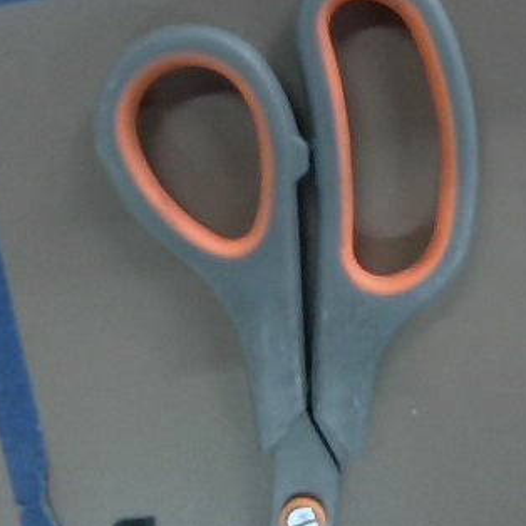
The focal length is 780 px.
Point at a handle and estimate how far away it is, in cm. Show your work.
Pixel: (360, 307)
Opposite edges: (319, 210), (473, 204)
Apparent span = √((473 − 319)² + (210 − 204)²) = 154 px
Actual span ≈ 3.4 cm
Distance = focal length × actual span / apparent span = 780 × 3.4 / 154 = 17.2 cm
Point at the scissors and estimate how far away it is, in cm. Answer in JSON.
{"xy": [312, 411], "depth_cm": 17.4}
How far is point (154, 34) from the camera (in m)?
0.163
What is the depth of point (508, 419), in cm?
18.2
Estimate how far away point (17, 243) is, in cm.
17.3
